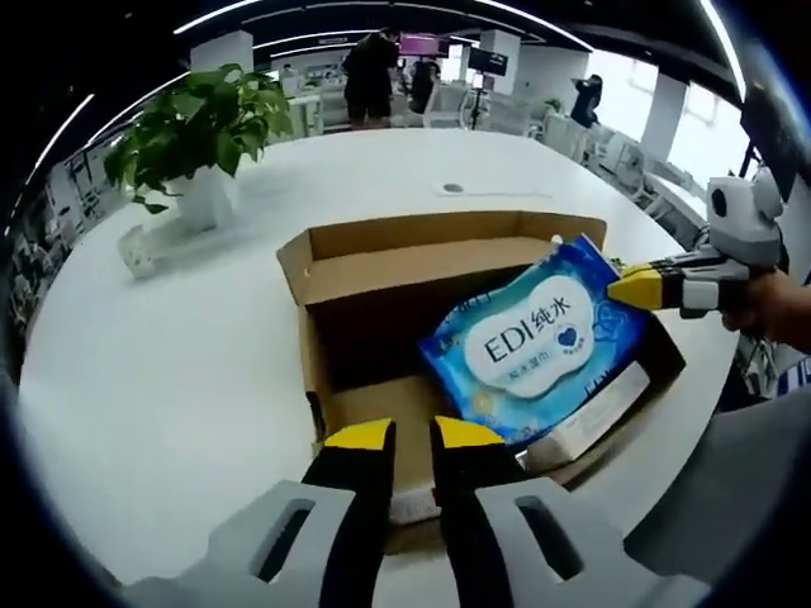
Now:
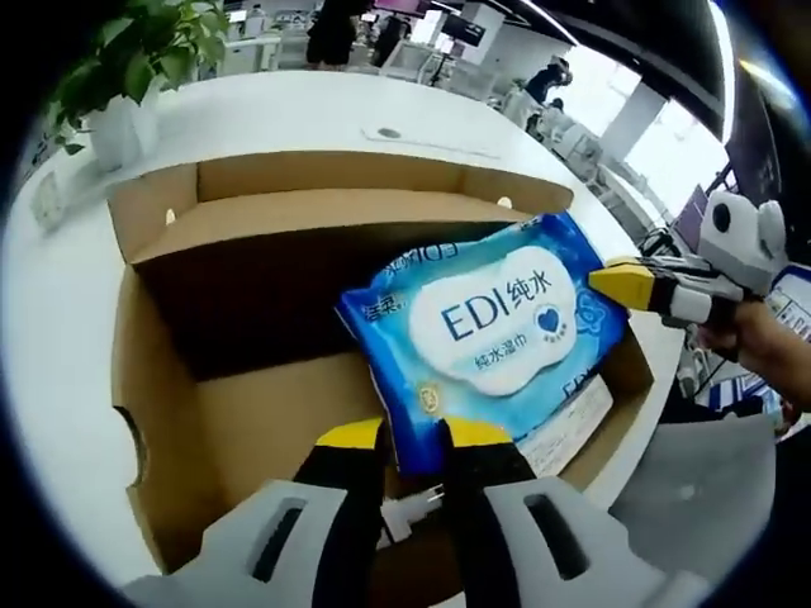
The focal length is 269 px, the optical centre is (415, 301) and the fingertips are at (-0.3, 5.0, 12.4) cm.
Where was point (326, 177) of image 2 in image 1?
[405, 237]
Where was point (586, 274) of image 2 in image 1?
[605, 288]
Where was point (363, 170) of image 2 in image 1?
[435, 229]
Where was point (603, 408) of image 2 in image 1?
[640, 389]
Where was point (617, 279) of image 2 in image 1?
[631, 286]
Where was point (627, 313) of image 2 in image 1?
[651, 313]
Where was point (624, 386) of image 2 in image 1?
[658, 372]
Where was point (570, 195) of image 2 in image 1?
[605, 226]
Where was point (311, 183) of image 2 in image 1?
[394, 242]
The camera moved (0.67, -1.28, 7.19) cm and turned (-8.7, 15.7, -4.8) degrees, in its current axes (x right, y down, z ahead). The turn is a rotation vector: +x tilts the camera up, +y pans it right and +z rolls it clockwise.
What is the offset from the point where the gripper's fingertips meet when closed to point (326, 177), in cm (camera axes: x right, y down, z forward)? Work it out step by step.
Match in image 1: (405, 237)
Lens distortion: too large to triangulate
Estimated depth ≈ 23.1 cm
Right of the camera ≈ -8.7 cm
Down from the camera ≈ -12.0 cm
From the fingertips = (right, down, depth) - fingertips = (-8.7, -12.0, 23.1) - (-0.3, 5.0, 12.4) = (-8.4, -17.0, 10.7) cm
Between the fingers? no
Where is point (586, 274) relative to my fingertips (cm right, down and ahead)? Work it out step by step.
Match in image 1: (605, 288)
Lens distortion: too large to triangulate
Estimated depth ≈ 15.8 cm
Right of the camera ≈ 11.8 cm
Down from the camera ≈ -1.9 cm
From the fingertips = (right, down, depth) - fingertips = (11.8, -1.9, 15.8) - (-0.3, 5.0, 12.4) = (12.1, -6.9, 3.4) cm
Between the fingers? no
